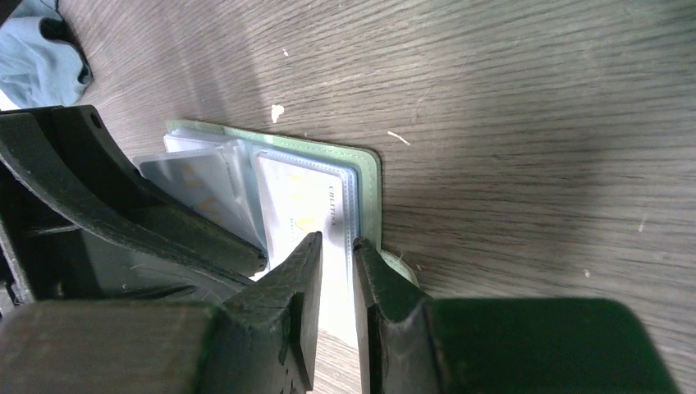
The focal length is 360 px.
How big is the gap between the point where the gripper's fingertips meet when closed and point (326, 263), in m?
0.018

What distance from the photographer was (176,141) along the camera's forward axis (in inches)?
8.54

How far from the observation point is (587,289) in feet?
0.332

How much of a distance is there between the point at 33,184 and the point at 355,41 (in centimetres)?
11.4

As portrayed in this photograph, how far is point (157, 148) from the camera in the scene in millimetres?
262

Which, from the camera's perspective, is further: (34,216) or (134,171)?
(134,171)

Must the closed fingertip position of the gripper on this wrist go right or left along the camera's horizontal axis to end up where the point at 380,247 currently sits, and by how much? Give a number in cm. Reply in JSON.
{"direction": "right", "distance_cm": 1.8}

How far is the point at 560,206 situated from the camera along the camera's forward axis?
0.321ft

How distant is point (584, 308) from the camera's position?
3.4 centimetres

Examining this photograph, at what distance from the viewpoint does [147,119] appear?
0.256 metres

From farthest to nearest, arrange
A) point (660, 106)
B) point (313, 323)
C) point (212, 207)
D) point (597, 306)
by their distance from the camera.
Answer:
point (212, 207), point (313, 323), point (660, 106), point (597, 306)

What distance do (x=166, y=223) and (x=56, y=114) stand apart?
0.215 ft

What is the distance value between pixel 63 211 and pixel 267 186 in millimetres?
80

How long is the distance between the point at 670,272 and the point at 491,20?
0.255 feet

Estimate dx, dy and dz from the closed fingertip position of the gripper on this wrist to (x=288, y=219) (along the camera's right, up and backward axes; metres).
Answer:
(-0.023, 0.009, -0.021)

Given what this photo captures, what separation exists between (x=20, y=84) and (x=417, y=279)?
523 millimetres

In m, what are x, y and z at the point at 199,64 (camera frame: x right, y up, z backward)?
(-0.077, 0.073, -0.189)

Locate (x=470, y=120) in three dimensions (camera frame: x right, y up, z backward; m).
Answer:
(0.038, 0.024, -0.106)

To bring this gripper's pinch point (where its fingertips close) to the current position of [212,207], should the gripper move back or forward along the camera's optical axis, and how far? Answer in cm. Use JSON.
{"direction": "forward", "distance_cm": 4.5}

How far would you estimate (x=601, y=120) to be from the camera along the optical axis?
85 mm

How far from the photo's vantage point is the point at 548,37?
0.283 ft

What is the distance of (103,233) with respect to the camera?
12.3cm

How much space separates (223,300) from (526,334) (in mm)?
147

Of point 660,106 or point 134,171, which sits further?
point 134,171

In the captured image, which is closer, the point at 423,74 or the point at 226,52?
the point at 423,74

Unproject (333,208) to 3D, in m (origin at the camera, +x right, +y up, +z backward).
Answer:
(-0.004, -0.003, -0.147)

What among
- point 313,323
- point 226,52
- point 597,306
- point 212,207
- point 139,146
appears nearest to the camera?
point 597,306
